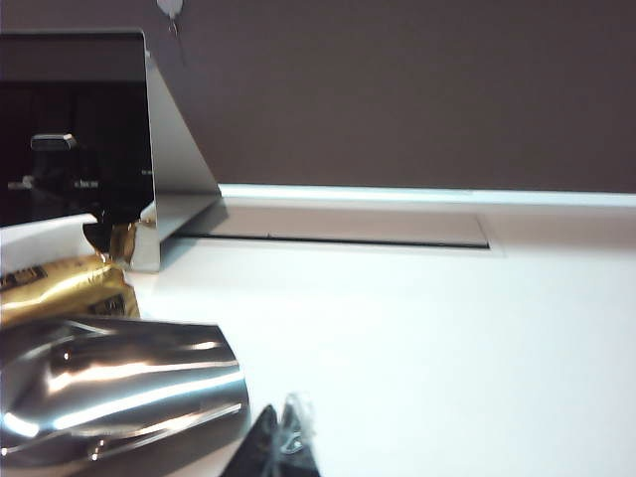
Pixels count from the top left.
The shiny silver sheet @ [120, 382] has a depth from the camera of 27.9 cm.
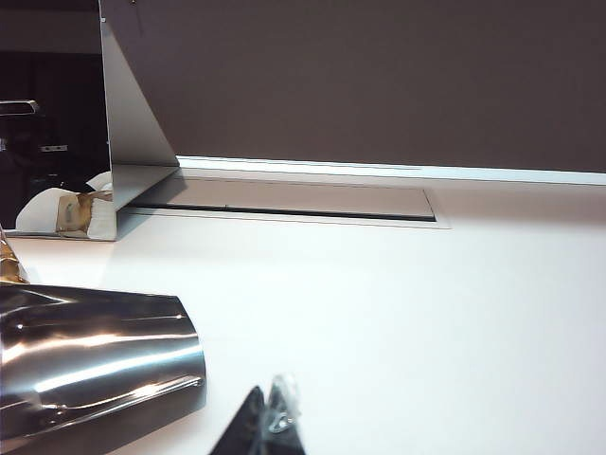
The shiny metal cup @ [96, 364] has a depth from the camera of 26.0 cm.
